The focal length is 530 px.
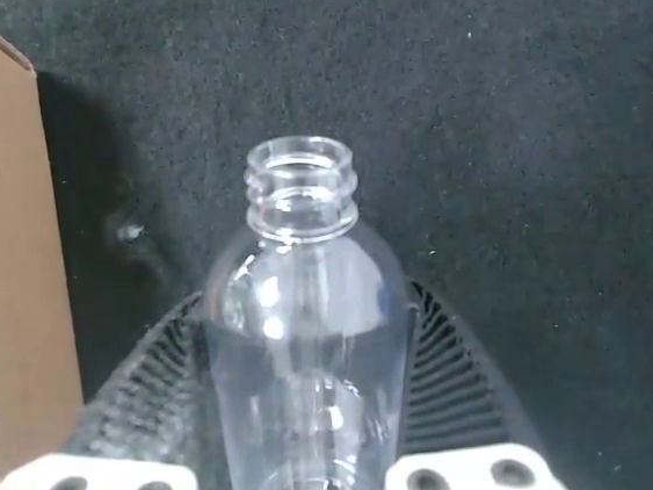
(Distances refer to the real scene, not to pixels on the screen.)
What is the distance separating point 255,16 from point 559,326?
0.495 ft

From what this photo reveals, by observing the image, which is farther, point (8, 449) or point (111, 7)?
point (111, 7)

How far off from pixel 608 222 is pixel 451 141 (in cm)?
5.8

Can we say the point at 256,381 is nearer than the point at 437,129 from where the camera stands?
Yes

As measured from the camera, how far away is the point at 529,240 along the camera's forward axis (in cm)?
17.6

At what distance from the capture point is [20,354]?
145 millimetres

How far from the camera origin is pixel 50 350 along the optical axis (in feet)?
0.533

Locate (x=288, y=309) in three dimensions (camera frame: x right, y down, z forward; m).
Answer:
(-0.008, 0.013, 0.108)

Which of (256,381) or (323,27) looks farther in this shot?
(323,27)

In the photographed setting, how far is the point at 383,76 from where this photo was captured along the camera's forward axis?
18.5 cm

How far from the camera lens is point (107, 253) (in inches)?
7.25

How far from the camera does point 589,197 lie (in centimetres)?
17.6

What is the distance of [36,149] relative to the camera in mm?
181

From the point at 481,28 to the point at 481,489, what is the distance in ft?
0.524

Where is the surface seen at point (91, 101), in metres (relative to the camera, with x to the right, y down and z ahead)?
(-0.085, -0.052, 0.191)

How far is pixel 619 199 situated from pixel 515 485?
13.0 cm

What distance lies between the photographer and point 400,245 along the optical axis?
178mm

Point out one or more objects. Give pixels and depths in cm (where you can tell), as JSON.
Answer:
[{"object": "box wall", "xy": [5, 252], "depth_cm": 14.8}, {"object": "bottle", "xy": [302, 182]}]
